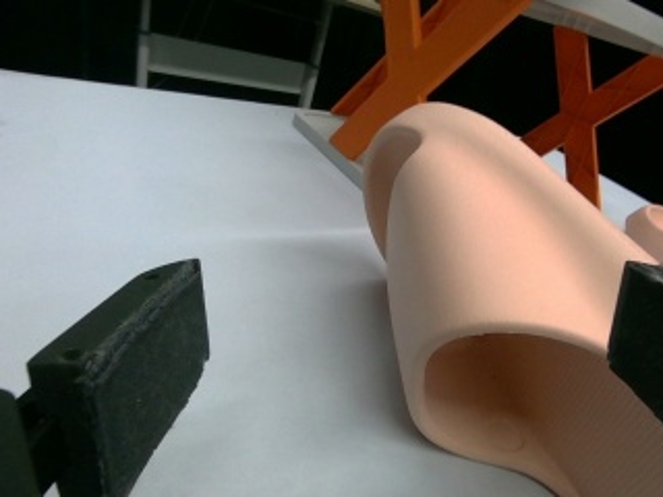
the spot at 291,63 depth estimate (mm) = 2149
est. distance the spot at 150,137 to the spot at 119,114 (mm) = 43
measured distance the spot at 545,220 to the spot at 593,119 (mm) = 340
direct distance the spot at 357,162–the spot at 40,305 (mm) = 251
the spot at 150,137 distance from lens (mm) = 339
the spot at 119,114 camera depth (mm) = 359
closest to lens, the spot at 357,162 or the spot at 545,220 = spot at 545,220
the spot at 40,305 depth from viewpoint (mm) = 186
